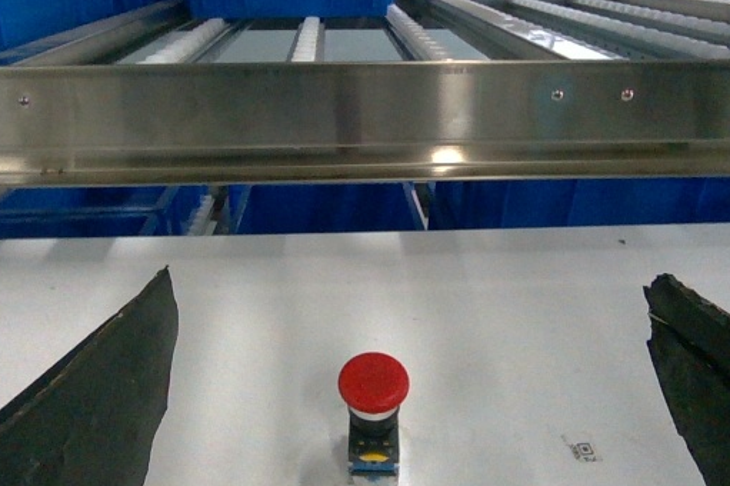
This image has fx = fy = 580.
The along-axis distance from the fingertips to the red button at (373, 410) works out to 11.7 cm.
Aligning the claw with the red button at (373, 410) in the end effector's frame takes 0.1 cm left and 17.6 cm down.
